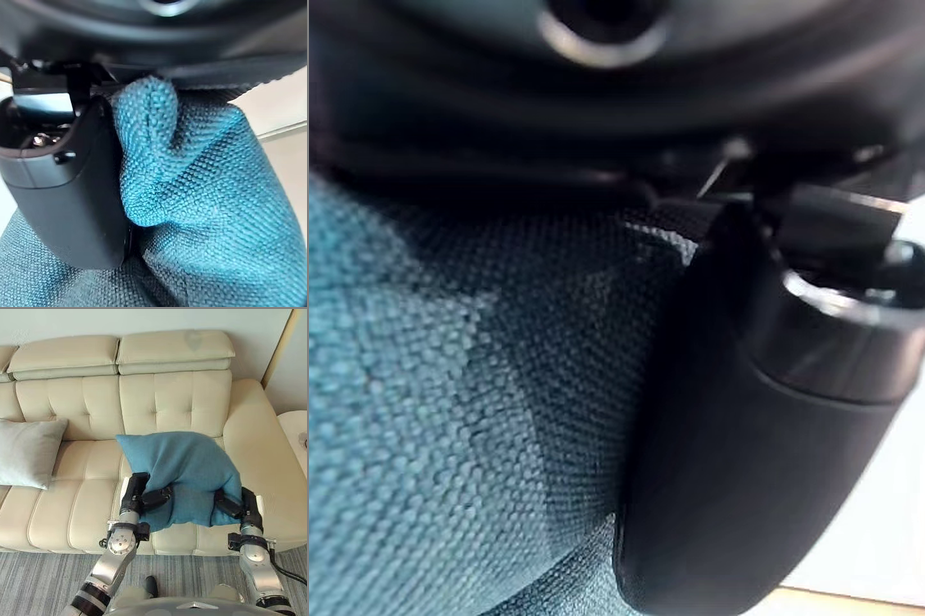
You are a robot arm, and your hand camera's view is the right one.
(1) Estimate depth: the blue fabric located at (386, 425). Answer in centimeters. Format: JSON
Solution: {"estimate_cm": 4.9}
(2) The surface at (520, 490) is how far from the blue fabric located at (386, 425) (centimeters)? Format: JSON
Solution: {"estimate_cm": 2.5}
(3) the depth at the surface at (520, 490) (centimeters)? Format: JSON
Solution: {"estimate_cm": 6.3}
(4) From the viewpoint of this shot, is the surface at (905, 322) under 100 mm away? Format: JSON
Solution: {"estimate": true}
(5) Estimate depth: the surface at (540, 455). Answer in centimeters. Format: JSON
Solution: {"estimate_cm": 6.4}
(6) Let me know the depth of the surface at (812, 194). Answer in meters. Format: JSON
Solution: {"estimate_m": 0.056}
